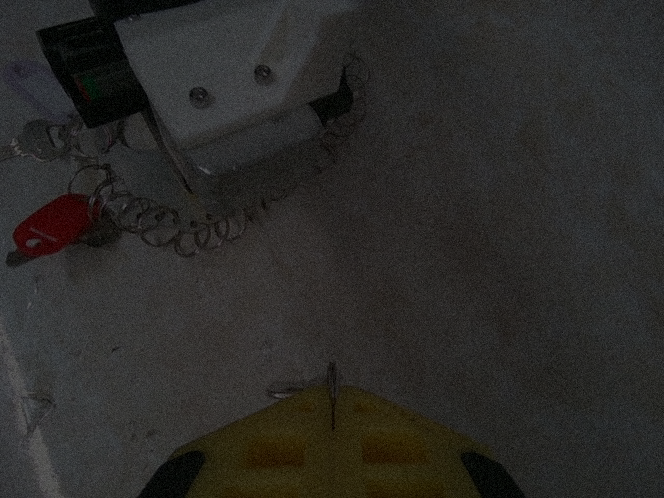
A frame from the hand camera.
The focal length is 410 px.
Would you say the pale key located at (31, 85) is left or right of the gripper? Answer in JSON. {"value": "left"}
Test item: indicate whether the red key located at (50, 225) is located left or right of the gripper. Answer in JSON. {"value": "left"}
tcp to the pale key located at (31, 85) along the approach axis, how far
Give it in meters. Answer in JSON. {"value_m": 0.183}
